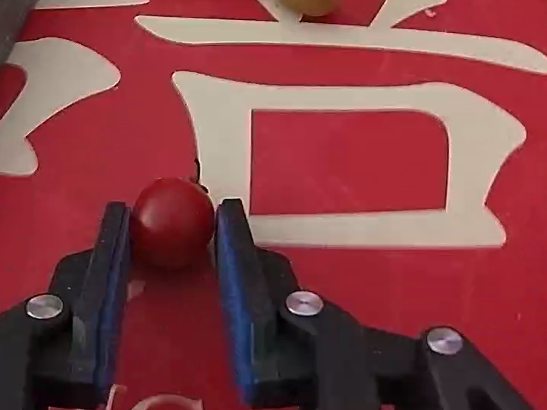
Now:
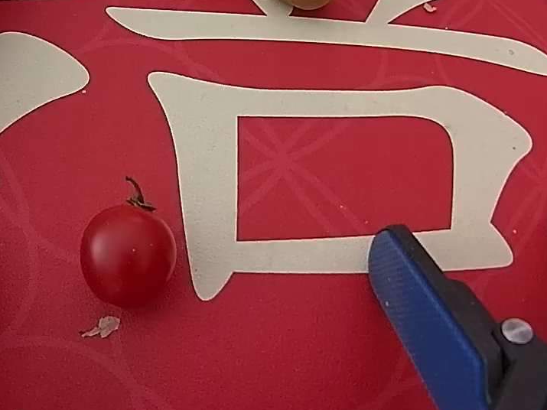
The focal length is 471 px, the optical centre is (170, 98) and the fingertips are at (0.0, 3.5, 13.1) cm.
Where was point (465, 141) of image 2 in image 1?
[461, 133]
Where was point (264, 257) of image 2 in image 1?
[274, 231]
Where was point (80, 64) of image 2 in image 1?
[112, 65]
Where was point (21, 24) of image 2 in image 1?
[59, 31]
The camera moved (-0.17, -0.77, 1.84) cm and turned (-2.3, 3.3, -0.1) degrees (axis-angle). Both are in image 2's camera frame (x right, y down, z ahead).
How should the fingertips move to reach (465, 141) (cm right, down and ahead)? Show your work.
Same point in image 1: (461, 133)
Lens distortion: noticeable, but triangulation still works here
Corrected for the turn = (461, 133) rotated by (2.3, -3.3, 0.1) degrees = (424, 114)
Disparity in x = 424 − 465 = -41 px
Pixels from centre = 424 − 170 = 254 px
Depth = (focal length × move right − pixels from centre × move ahead) ÷ disparity = (471 × (-0.17) − 254 × 1.84) ÷ (-41) = (-80.07 − 467.36) ÷ (-41) = -547.43 ÷ (-41) = 13.4 cm
Right of the camera ≈ 9.8 cm
Down from the camera ≈ 1.4 cm
From the fingertips = (right, down, depth) − fingertips = (9.8, 1.4, 13.4) − (0.0, 3.5, 13.1) = (9.8, -2.1, 0.3) cm
Would the fingertips close on that exact spot? no
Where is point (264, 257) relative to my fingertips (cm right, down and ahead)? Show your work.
Same point in image 1: (274, 231)
Lens distortion: small
Corrected for the turn = (274, 231) rotated by (2.3, -3.3, 0.1) degrees = (245, 210)
Disparity in y = 210 − 257 = -47 px
Pixels from centre = 210 − 98 = 112 px
Depth = (focal length × move down − pixels from centre × move ahead) ÷ disparity = (471 × (-0.77) − 112 × 1.84) ÷ (-47) = (-362.67 − 206.08) ÷ (-47) = -568.75 ÷ (-47) = 12.1 cm
Right of the camera ≈ 2.5 cm
Down from the camera ≈ 4.3 cm
From the fingertips = (right, down, depth) − fingertips = (2.5, 4.3, 12.1) − (0.0, 3.5, 13.1) = (2.5, 0.8, -1.0) cm
Would the fingertips close on that exact spot? maybe
